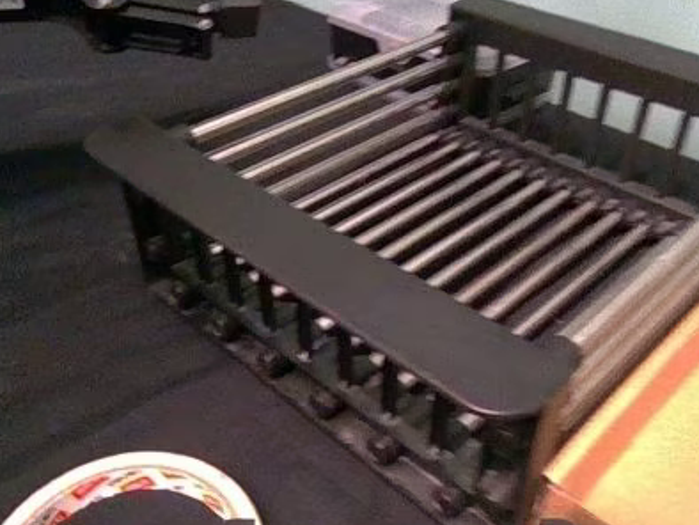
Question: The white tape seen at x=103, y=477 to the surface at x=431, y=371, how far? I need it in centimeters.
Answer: 13.8 centimeters.

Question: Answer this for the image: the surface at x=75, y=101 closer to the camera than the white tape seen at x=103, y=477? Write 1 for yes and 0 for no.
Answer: 0

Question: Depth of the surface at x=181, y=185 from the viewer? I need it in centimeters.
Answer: 26.1 centimeters.

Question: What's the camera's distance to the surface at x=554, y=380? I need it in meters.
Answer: 0.174 meters.

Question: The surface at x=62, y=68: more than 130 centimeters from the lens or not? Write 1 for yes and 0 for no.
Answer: 0

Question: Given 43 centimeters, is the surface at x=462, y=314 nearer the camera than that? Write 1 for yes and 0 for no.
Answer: 1

